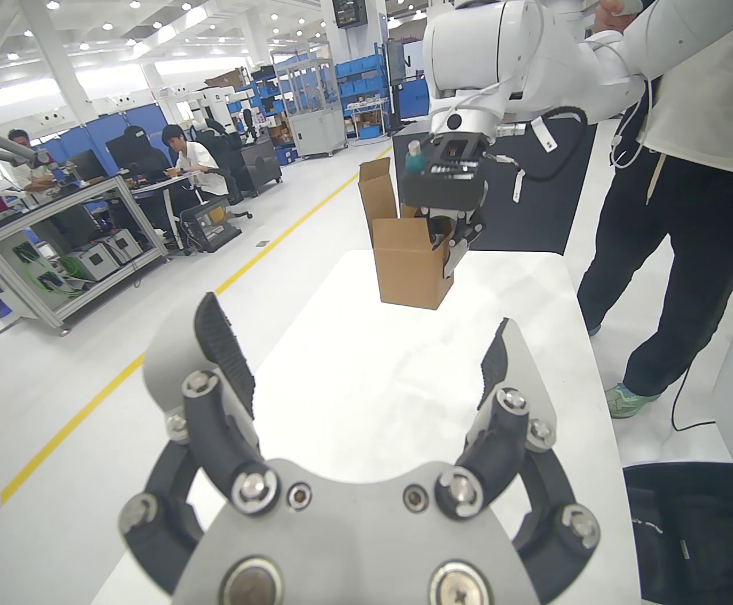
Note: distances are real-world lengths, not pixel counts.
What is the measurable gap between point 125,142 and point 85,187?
0.530 meters

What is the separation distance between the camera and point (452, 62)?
270mm

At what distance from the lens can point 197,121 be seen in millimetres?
3567

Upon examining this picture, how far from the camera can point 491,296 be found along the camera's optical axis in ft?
1.962

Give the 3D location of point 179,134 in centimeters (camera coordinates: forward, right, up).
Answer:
(270.3, -183.0, 176.4)

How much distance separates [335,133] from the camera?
208.14 inches

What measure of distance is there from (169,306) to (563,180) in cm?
258.7

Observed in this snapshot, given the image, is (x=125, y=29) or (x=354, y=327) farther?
(x=125, y=29)

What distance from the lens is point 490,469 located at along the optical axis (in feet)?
0.212

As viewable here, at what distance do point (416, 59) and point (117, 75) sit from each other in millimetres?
5971

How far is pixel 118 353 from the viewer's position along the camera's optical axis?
180.5 cm

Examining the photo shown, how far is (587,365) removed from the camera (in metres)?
0.426

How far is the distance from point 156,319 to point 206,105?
331.6 centimetres

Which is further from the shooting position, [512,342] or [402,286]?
[402,286]

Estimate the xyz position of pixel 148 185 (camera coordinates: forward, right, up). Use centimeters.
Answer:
(252.7, -201.0, 115.4)

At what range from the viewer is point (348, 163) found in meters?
4.700

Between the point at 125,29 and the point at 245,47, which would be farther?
the point at 245,47

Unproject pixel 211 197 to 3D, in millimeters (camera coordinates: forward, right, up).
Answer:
(2999, -1622, 1206)

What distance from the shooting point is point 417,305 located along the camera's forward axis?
37.4cm

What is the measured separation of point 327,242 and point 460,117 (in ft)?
7.504

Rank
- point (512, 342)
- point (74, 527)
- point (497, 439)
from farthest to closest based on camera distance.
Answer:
1. point (74, 527)
2. point (512, 342)
3. point (497, 439)

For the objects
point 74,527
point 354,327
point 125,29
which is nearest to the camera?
point 354,327

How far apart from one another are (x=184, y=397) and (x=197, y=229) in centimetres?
314.7
